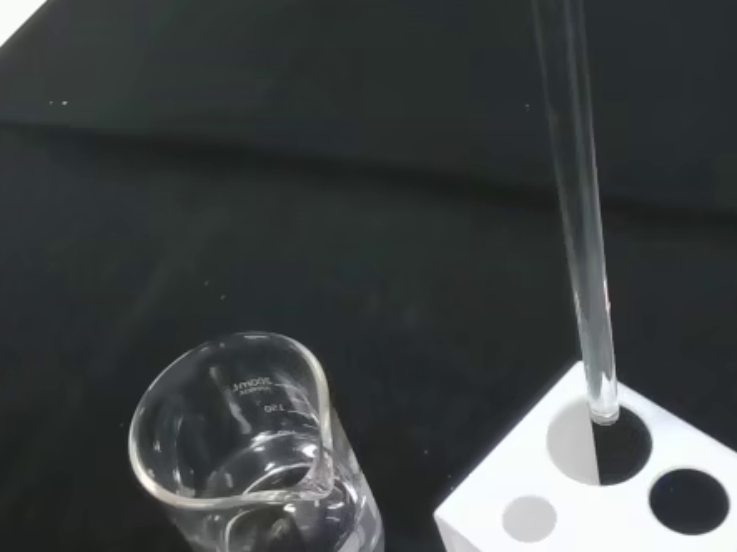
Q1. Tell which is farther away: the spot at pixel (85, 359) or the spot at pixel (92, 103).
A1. The spot at pixel (92, 103).

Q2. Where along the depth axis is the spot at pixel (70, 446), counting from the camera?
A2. 47.1 cm.

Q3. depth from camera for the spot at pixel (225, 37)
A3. 67.2 cm.

